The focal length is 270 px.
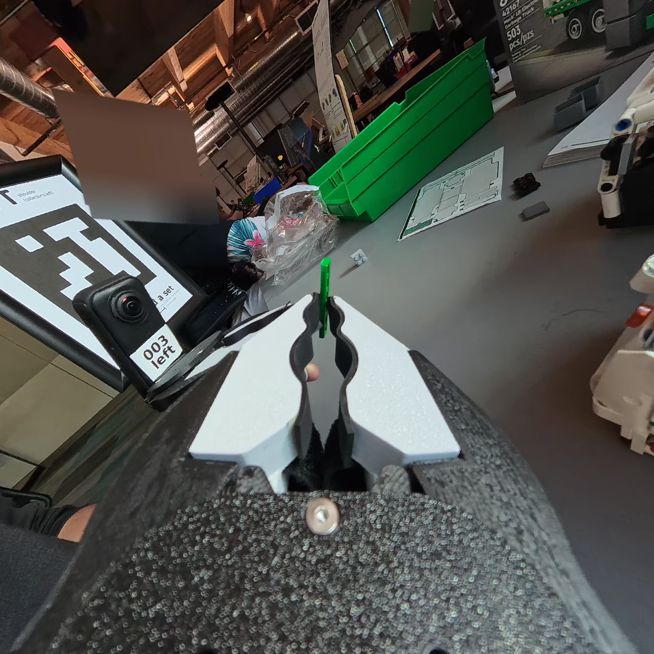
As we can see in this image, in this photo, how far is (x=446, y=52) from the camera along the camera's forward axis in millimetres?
3295

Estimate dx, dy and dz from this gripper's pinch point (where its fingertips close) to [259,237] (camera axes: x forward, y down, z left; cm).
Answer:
(62.7, -23.9, 19.1)

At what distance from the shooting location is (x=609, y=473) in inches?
4.20

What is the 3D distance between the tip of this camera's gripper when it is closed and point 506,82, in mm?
710

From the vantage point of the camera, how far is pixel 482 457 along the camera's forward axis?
0.206 ft

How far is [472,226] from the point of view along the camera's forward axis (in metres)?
0.279

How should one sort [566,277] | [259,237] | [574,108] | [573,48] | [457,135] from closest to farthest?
[566,277]
[574,108]
[573,48]
[457,135]
[259,237]

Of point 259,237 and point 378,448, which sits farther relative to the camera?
point 259,237

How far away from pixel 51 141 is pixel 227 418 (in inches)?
262.95

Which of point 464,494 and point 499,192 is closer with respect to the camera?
point 464,494

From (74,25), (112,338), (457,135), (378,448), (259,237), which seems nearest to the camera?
(378,448)

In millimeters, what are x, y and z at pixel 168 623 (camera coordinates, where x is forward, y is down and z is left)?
(38, 42, 22)

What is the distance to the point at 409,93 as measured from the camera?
0.572 meters

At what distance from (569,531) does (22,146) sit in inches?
233.82

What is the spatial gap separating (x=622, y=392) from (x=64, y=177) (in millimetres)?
668

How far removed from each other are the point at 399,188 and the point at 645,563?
1.563 ft

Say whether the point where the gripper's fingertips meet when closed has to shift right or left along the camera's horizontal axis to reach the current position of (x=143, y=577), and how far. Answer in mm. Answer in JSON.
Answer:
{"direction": "left", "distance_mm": 28}

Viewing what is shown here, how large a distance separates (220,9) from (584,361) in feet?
22.711

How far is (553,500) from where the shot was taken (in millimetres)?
111

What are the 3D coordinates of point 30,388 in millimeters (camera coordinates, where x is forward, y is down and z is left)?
(3466, 772, 3750)

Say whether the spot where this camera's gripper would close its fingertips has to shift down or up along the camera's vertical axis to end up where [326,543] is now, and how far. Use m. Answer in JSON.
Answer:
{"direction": "down", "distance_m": 0.052}

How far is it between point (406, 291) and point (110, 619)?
0.881 ft

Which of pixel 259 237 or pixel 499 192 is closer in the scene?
pixel 499 192

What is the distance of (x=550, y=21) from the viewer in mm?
334

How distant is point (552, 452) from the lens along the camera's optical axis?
12.1 cm

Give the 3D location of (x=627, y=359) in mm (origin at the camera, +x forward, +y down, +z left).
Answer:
(78, 9, -86)

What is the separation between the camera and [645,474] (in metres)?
0.101
